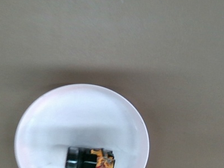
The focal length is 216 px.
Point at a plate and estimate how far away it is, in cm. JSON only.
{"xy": [75, 112], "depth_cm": 30.4}
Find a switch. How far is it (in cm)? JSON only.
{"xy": [90, 164], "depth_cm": 29.1}
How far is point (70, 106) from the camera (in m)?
0.302
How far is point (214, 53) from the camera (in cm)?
28.7
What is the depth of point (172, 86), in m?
0.297
